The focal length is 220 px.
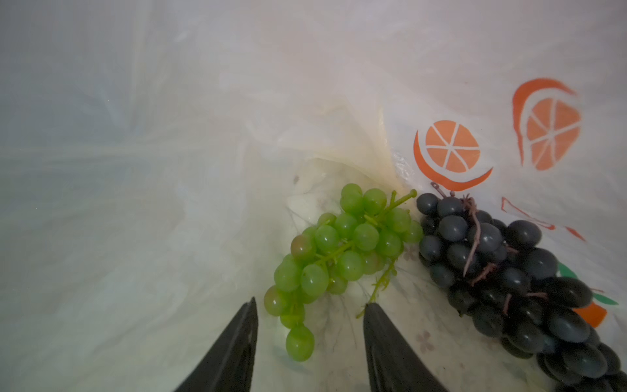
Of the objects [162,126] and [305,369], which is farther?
[162,126]

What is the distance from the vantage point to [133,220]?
17.6cm

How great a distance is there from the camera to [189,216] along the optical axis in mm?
183

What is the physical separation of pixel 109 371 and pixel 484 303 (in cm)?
25.4

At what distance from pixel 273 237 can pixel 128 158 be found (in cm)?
14.5

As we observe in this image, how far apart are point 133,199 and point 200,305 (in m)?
0.100

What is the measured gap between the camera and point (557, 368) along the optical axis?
147mm

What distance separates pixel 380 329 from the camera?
7.7 cm

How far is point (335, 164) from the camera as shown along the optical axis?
218 mm

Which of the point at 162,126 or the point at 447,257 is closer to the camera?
the point at 447,257

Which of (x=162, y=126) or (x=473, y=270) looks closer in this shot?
(x=473, y=270)

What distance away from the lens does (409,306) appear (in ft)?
0.580

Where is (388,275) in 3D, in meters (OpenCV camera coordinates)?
(0.065, 0.065, 0.184)

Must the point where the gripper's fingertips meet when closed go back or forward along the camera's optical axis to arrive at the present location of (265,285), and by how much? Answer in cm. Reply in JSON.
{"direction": "forward", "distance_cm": 7.5}

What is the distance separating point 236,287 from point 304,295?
54 mm

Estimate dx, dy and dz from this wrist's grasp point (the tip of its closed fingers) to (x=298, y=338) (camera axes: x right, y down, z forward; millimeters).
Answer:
(-9, 37, 45)

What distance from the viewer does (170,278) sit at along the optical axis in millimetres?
164

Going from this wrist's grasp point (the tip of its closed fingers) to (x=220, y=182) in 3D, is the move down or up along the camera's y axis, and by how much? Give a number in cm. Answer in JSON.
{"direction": "up", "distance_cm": 5.9}

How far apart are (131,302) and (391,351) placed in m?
0.178

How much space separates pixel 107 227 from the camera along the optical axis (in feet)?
0.563

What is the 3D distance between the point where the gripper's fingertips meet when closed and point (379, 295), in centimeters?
10.3

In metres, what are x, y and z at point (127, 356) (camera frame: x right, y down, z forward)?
(-0.121, 0.101, 0.144)

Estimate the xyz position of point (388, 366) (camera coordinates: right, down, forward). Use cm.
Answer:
(2.4, 5.1, 6.8)

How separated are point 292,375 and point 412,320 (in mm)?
98

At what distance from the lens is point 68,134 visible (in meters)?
0.193
